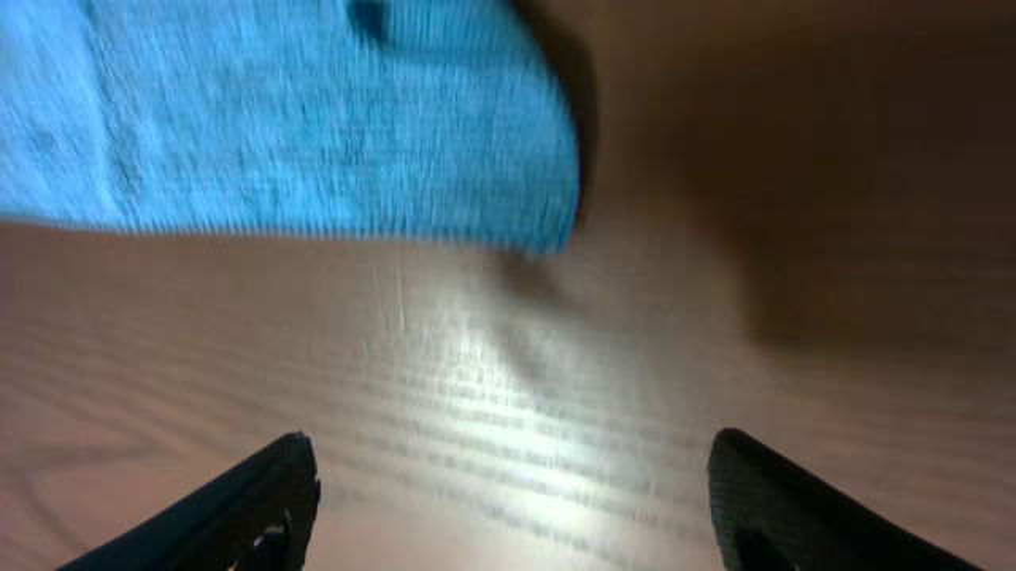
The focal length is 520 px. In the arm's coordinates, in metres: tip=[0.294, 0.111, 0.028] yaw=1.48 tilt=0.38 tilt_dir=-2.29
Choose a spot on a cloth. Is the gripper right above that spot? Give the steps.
Cloth: pixel (305, 118)
Spot straight below the gripper: (552, 388)
Offset right in the picture: about -0.066 m
Offset up in the picture: about 0.067 m
Picture right, in the arm's axes = (cos(yaw), sin(yaw)) = (cos(1.48), sin(1.48)) = (0.091, 0.996)
Picture up, in the arm's axes = (-sin(yaw), cos(yaw)) = (-0.996, 0.091)
Move = offset right * picture right + offset up * picture up = -0.066 * (0.091, 0.996) + 0.067 * (-0.996, 0.091) = (-0.073, -0.060) m
New position = tip + move = (0.294, 0.111) + (-0.073, -0.060) = (0.221, 0.051) m
Length of the move = sqrt((-0.073)^2 + (-0.060)^2) = 0.094 m
Lined up (within 0.02 m)? 0.094 >= 0.02, so no
